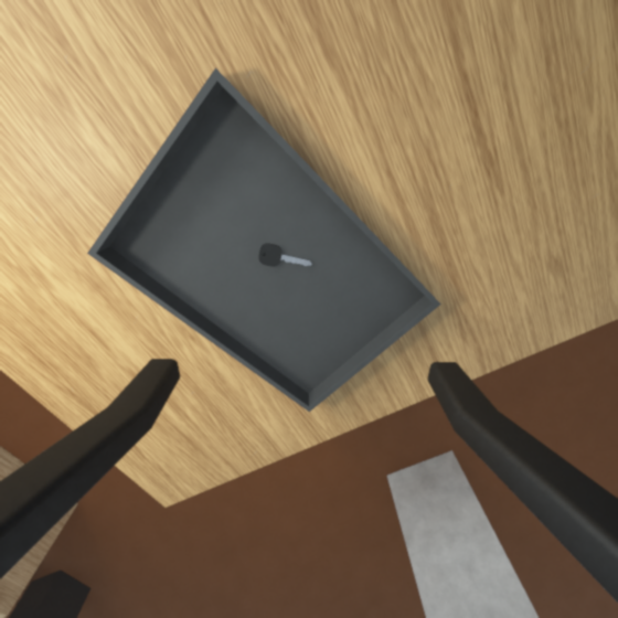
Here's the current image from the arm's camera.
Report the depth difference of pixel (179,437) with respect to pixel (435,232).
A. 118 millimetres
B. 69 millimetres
A

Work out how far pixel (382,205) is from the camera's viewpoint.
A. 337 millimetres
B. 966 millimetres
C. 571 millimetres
A

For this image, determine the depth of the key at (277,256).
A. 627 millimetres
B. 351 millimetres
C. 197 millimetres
B

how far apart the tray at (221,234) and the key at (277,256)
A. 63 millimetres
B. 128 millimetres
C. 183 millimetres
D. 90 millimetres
A

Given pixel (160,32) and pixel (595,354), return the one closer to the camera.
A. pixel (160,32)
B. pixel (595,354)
A

